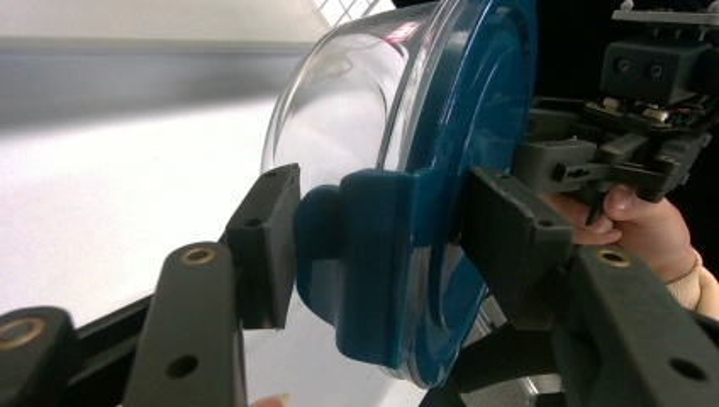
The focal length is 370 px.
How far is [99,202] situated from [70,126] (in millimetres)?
45

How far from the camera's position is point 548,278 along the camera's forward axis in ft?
0.264

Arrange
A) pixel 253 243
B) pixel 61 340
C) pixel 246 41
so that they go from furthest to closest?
pixel 246 41
pixel 253 243
pixel 61 340

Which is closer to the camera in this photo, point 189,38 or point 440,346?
point 440,346

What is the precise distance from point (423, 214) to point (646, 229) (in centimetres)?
22.1

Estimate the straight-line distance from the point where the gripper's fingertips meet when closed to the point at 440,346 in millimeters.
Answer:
53

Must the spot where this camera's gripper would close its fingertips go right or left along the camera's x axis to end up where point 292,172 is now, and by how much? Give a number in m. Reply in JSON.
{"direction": "left", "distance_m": 0.030}

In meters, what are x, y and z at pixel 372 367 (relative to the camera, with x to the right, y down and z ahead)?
(0.010, 0.108, 0.241)

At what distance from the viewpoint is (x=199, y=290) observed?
64 millimetres

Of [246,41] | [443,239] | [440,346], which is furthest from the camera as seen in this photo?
[246,41]

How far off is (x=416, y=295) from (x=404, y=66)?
66 millimetres

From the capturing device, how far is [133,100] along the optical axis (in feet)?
0.712

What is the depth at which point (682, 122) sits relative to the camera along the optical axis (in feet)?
0.661

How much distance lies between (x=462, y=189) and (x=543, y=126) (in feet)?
0.488

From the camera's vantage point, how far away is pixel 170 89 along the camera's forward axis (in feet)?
0.779

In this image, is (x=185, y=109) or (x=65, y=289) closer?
(x=65, y=289)

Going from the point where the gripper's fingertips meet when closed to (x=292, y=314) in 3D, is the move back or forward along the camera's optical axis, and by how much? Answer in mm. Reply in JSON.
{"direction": "forward", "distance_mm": 108}

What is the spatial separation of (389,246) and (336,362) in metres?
0.159

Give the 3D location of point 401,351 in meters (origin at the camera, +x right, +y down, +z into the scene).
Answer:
(0.012, 0.041, 0.102)

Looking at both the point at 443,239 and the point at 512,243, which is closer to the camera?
the point at 512,243

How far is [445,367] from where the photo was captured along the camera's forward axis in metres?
0.142

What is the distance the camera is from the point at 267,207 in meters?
0.085

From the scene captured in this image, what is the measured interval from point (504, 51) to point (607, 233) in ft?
0.556

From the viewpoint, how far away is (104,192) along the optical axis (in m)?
0.184

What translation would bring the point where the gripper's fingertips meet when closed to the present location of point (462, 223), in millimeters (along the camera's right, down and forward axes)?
(22, 0, 2)

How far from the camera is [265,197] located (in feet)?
0.298

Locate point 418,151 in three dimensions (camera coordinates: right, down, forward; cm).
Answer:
(1.6, -1.3, 9.7)
